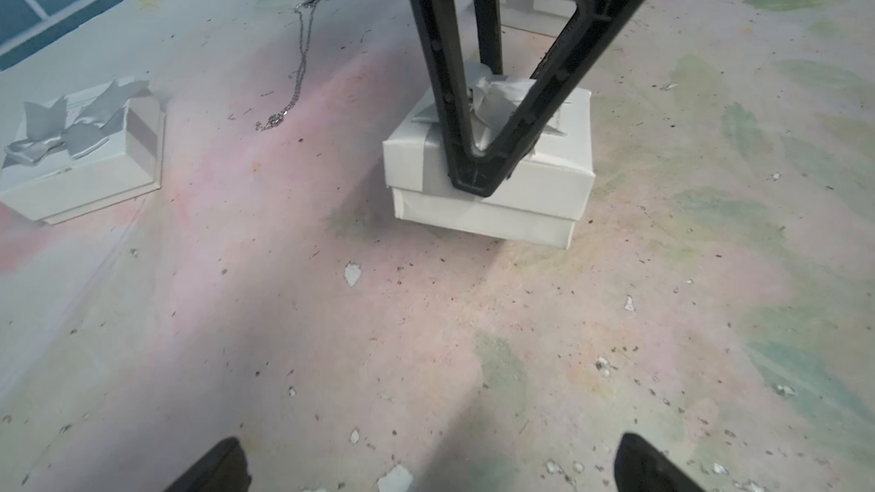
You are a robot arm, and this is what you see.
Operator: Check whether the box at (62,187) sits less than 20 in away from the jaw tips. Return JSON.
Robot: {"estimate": true}
